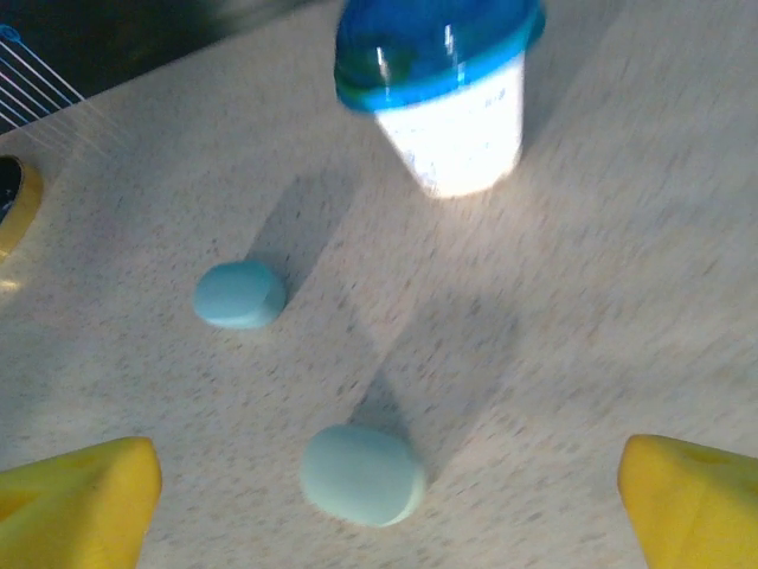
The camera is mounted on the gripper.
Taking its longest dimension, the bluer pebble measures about 6.1 cm.
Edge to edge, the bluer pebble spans 4.3 cm.
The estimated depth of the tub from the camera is 20.9 cm.
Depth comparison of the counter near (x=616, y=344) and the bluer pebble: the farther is the bluer pebble.
